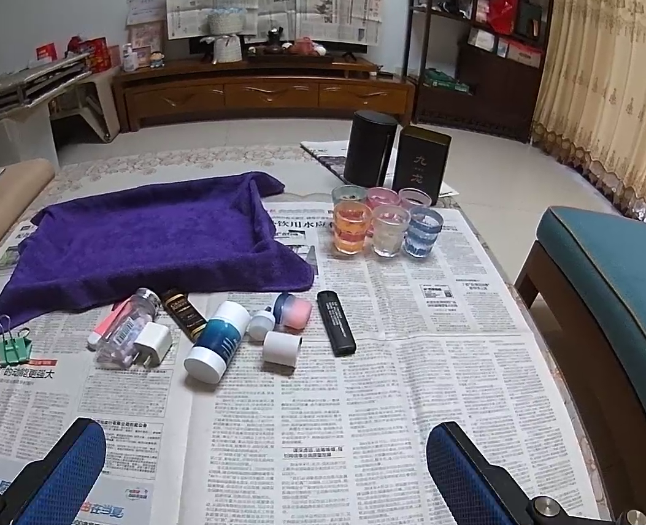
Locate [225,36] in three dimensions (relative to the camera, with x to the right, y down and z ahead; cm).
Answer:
(-50.0, -133.0, 185.8)

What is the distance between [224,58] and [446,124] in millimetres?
1504

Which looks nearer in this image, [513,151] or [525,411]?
[525,411]

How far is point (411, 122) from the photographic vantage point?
7.819 feet

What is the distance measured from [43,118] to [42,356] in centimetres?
166.3

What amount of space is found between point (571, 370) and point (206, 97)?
2.20m

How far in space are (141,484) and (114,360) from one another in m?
0.13

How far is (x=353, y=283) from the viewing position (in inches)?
17.21

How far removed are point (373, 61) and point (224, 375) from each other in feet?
8.33

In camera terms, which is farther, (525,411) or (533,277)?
(533,277)

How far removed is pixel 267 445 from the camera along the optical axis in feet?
0.90

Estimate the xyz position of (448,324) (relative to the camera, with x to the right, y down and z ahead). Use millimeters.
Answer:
(139, 65, 398)

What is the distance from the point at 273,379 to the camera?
1.069ft

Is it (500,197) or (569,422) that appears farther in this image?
(500,197)

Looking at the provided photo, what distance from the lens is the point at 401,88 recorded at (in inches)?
85.94

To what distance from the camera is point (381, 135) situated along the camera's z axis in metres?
0.57

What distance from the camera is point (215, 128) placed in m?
2.06

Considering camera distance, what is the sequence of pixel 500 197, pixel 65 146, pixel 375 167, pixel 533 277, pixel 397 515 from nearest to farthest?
1. pixel 397 515
2. pixel 375 167
3. pixel 533 277
4. pixel 500 197
5. pixel 65 146

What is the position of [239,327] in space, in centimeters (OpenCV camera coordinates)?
(-7.6, 5.9, 33.5)

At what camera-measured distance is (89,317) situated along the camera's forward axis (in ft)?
1.17

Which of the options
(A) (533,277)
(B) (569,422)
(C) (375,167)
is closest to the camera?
(B) (569,422)

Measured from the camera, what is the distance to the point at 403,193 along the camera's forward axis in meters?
0.52

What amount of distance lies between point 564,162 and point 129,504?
3.05 metres
